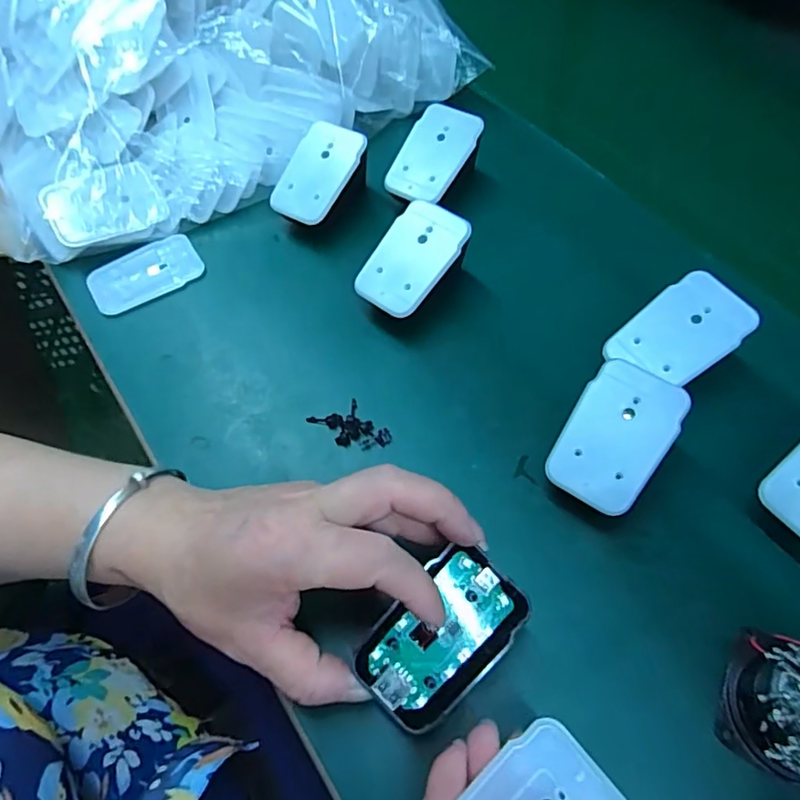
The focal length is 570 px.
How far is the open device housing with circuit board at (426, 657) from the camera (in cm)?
23.3
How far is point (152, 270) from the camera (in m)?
0.377
